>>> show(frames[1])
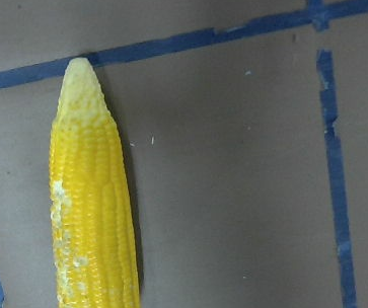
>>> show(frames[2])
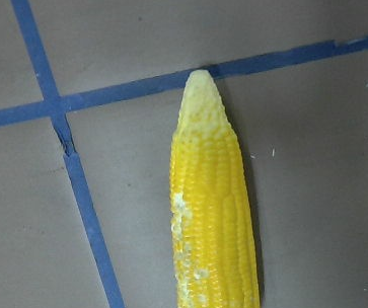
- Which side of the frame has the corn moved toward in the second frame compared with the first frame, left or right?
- Right.
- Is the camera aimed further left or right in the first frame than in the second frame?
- Right.
